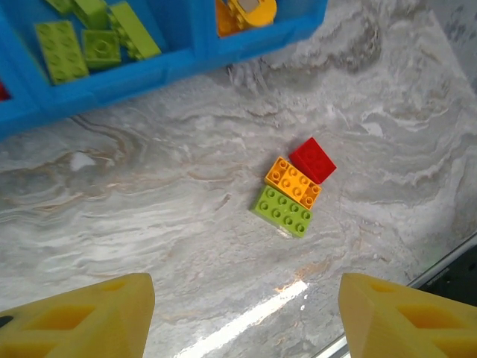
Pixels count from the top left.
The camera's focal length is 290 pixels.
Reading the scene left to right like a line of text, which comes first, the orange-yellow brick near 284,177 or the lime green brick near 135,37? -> The lime green brick.
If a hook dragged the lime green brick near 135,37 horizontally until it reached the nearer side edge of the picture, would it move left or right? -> Left.
